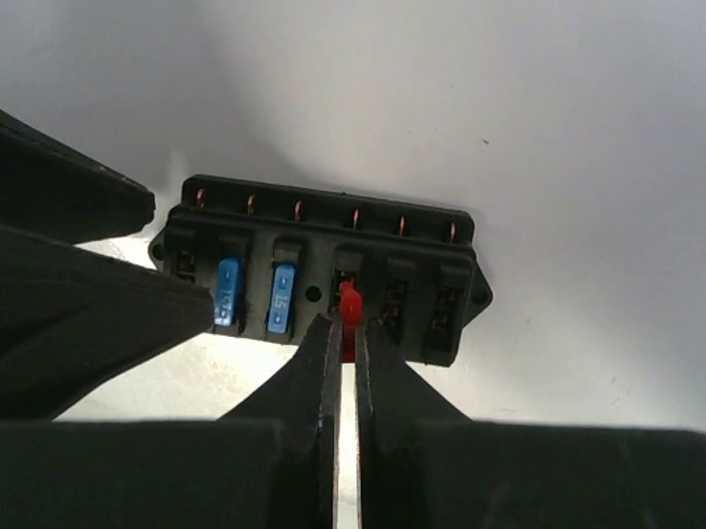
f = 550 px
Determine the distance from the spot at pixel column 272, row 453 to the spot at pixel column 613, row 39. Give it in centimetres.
They're about 17.2 cm apart.
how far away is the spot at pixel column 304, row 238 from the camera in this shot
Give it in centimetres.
I'd estimate 15.9 cm.
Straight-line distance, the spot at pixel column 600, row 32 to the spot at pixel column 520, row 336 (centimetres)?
That's roughly 10.1 cm.
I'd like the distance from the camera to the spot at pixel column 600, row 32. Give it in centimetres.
Roughly 16.4 cm from the viewpoint.
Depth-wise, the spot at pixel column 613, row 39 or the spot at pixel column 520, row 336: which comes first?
That's the spot at pixel column 613, row 39.
